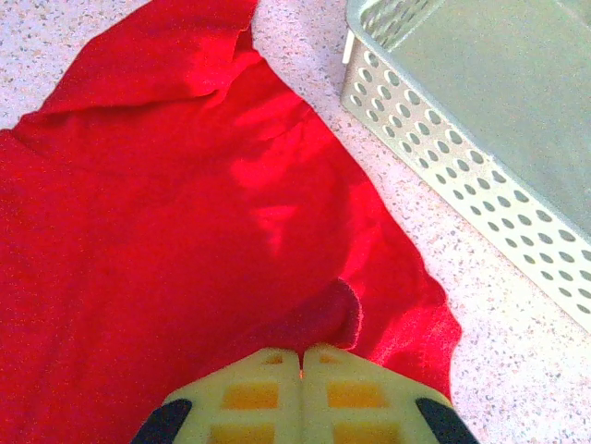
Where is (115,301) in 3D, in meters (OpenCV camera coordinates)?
(-0.110, 0.046, 0.219)

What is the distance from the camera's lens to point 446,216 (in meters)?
0.251

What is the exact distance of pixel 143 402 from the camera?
0.682 feet

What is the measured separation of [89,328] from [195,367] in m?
0.067

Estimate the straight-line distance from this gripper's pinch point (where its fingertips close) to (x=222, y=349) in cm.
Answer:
13.8

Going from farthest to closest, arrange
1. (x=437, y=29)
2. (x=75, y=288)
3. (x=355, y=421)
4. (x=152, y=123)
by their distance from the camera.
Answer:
(x=437, y=29)
(x=152, y=123)
(x=75, y=288)
(x=355, y=421)

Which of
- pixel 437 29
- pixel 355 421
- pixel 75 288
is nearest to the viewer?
pixel 355 421

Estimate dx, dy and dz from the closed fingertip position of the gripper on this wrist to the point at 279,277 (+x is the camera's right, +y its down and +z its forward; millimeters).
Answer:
(-12, -2, 135)

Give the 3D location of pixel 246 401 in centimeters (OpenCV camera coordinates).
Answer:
(-1.0, 3.5, 7.2)

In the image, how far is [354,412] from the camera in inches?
2.42

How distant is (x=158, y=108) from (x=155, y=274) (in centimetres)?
11.0

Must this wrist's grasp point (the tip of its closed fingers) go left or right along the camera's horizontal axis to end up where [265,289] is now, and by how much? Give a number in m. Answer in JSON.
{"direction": "left", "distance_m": 0.021}

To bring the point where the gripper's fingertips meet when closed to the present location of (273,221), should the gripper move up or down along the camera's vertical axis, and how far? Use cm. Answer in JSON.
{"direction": "up", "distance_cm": 3.7}

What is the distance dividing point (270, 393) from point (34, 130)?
0.251 meters

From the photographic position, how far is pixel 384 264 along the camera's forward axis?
9.26 inches

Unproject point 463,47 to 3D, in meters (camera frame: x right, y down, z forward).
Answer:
(0.126, -0.135, 0.272)

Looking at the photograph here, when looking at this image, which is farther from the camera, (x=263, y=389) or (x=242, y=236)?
(x=242, y=236)

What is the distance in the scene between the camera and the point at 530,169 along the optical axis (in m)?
0.259

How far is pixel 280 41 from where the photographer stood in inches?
10.46

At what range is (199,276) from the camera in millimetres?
226

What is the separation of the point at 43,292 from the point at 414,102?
243 millimetres

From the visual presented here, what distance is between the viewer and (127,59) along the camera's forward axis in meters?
0.237

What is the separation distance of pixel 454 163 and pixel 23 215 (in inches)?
10.37

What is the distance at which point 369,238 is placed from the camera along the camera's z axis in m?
0.236

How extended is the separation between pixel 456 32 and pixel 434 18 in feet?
0.066

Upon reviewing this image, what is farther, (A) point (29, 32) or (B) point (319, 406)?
(A) point (29, 32)
